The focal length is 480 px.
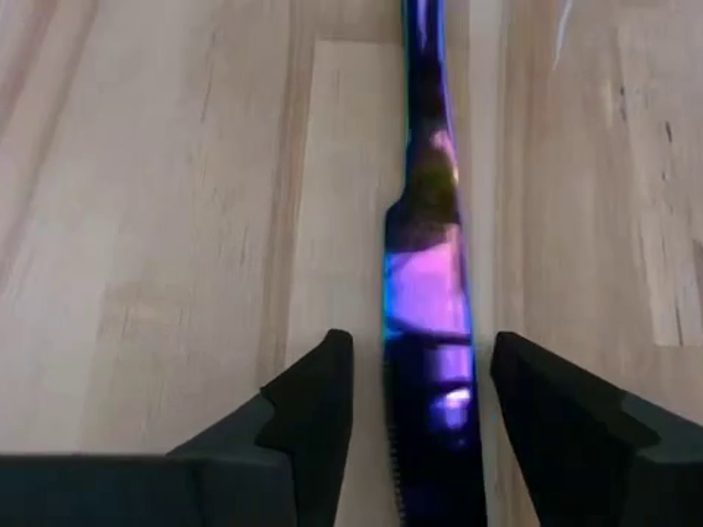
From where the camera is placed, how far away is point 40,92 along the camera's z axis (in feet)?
0.392

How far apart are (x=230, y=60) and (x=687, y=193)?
0.119 meters

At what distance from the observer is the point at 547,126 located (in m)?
0.117

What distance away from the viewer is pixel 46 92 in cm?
12.0

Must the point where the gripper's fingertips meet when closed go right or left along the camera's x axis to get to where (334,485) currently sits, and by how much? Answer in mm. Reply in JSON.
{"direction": "left", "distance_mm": 19}

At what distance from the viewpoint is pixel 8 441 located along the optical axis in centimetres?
9.9

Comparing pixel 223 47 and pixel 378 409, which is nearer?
pixel 378 409

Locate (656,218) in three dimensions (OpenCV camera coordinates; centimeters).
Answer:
(7.4, -1.1, 11.1)

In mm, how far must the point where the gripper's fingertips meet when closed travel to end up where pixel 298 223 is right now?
41

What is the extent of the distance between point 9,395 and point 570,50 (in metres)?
0.155

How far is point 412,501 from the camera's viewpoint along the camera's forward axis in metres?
0.089

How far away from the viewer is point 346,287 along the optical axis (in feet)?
0.350

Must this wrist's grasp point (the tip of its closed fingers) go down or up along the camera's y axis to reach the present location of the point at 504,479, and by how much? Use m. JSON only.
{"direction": "down", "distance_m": 0.025}

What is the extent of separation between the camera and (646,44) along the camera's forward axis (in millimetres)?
124

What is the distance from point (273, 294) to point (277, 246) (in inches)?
0.44

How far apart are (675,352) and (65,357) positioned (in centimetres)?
13.3

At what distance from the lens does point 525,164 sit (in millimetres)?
114

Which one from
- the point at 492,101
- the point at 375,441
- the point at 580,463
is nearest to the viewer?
the point at 580,463

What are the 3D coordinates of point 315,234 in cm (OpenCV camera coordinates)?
(-0.8, -0.7, 11.0)

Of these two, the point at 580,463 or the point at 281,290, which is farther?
the point at 281,290

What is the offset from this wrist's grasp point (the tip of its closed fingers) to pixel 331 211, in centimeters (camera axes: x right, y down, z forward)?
(-2.1, -3.1, 0.3)

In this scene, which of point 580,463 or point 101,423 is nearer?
point 580,463

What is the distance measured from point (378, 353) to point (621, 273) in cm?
6.0

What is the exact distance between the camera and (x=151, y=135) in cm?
11.7

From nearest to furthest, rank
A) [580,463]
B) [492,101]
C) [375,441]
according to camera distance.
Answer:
1. [580,463]
2. [375,441]
3. [492,101]

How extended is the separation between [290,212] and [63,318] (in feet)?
0.176

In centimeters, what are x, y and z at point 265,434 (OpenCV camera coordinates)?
(-1.1, 2.2, 6.2)
